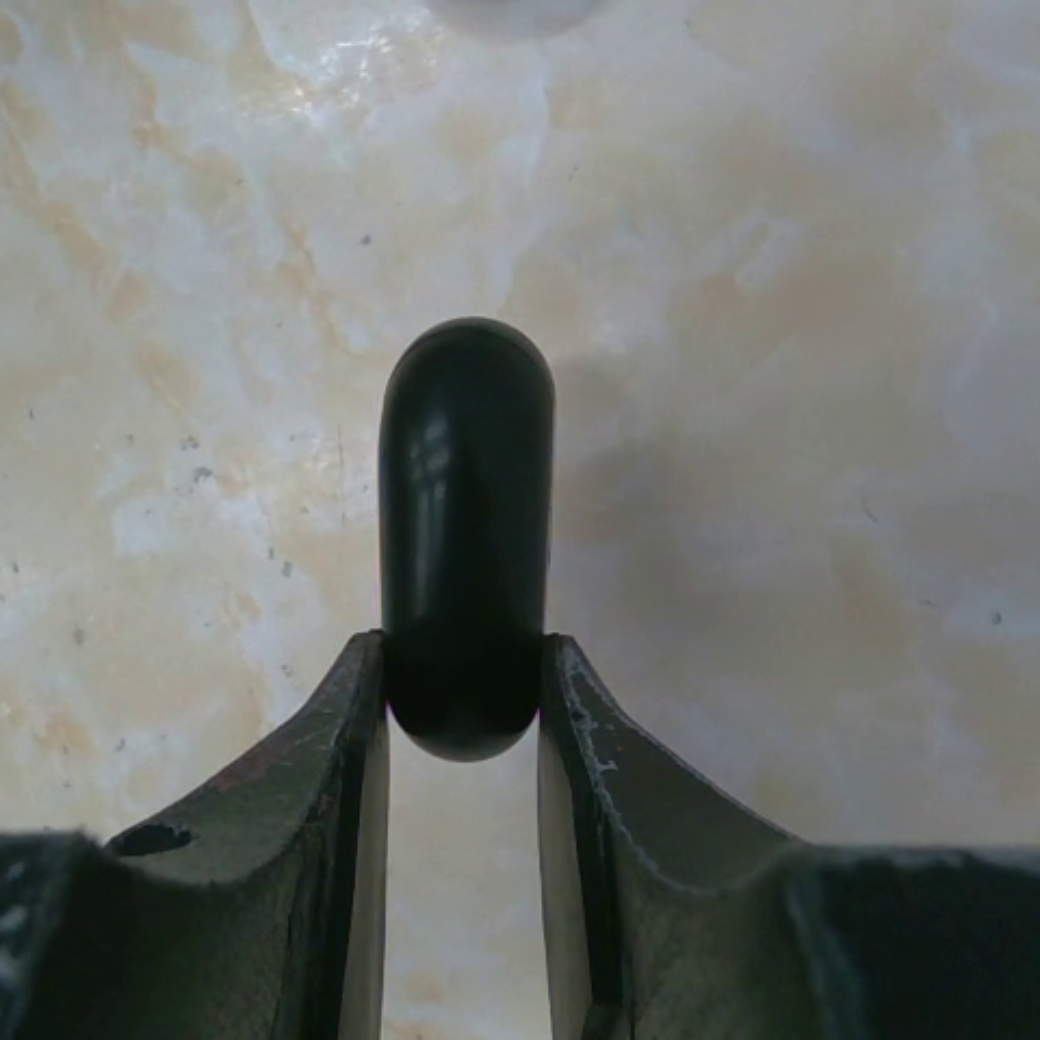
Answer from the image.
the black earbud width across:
2.3 cm
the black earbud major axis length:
6.1 cm
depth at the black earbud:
12.1 cm
